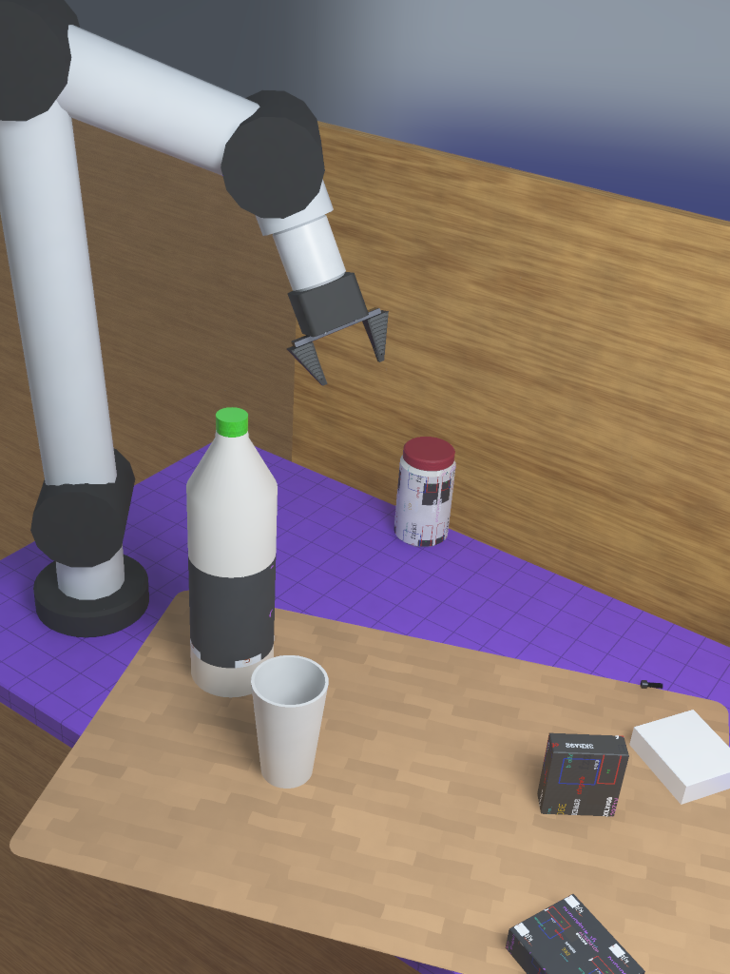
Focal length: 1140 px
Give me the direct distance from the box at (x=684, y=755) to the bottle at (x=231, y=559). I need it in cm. 48.5
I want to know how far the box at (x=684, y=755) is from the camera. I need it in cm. 111.9
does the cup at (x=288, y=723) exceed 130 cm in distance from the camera no
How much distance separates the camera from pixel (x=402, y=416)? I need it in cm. 168.5
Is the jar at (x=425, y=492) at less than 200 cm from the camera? yes
